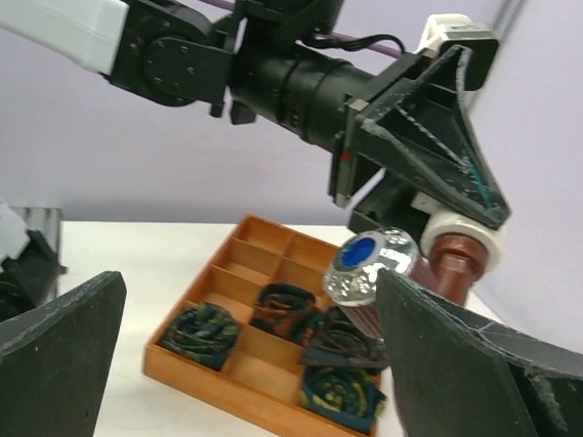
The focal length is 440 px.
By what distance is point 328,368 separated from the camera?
507 millimetres

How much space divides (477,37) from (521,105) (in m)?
0.561

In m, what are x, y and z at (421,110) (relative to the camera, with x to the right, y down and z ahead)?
(0.072, -0.060, 0.255)

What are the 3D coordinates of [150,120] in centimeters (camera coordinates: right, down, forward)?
(-22.4, -15.5, 68.5)

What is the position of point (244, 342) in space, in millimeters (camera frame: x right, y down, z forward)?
(-59, 153, 540)

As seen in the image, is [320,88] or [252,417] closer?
[320,88]

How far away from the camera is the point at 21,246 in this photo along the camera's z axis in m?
0.377

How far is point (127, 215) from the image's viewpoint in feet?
2.507

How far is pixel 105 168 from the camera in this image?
2.301 feet

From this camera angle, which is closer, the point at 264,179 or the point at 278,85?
the point at 278,85

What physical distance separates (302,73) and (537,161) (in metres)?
0.624

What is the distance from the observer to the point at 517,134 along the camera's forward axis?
2.616 ft

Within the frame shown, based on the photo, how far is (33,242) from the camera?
0.396 m

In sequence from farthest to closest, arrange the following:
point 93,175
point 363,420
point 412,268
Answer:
point 93,175 > point 363,420 > point 412,268

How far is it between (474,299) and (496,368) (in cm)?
80.7

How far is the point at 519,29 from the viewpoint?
797 mm

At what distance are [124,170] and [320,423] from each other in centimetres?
49.9

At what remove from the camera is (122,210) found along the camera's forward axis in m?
0.755

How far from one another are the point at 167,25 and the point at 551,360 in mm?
268

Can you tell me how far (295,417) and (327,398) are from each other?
50 mm

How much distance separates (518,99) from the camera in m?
0.798

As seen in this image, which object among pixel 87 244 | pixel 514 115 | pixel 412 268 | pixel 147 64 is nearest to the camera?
pixel 412 268

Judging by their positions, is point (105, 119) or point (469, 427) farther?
point (105, 119)
